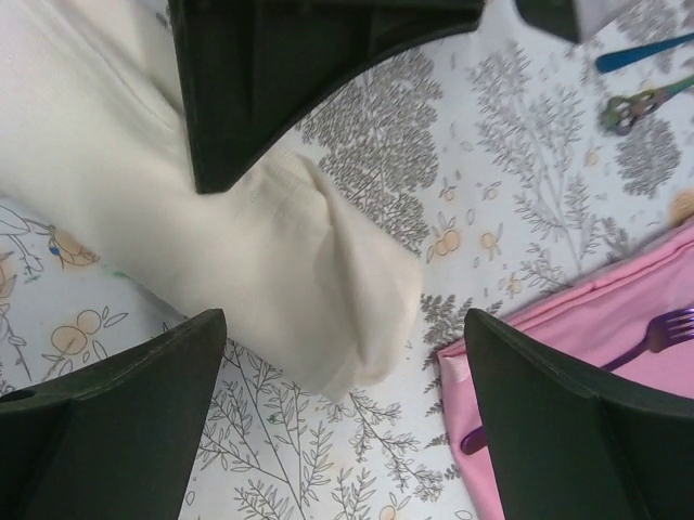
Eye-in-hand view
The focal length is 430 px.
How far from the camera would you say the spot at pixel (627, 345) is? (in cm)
27.7 centimeters or so.
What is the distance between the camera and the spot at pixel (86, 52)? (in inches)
Estimated at 6.1 inches.
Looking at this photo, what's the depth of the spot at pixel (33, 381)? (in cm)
The spot at pixel (33, 381) sits about 16.6 centimeters away.
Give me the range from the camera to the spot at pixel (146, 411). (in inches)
About 3.6 inches from the camera.
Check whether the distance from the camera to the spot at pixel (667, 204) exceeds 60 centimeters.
No
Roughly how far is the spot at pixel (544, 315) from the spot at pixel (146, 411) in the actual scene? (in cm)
That's roughly 21.4 centimeters.
